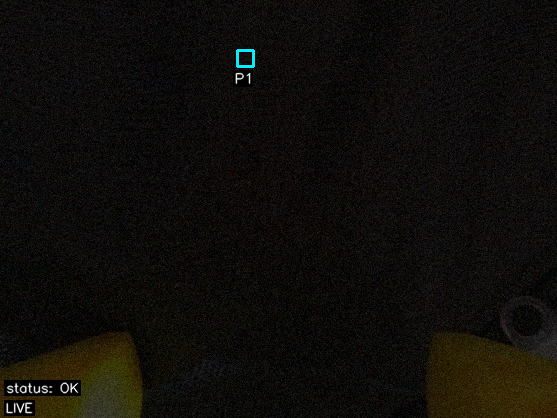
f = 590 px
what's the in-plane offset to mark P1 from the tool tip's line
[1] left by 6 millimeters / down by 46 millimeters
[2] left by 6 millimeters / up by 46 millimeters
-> [2] left by 6 millimeters / up by 46 millimeters
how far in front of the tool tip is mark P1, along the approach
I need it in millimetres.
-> 13 millimeters
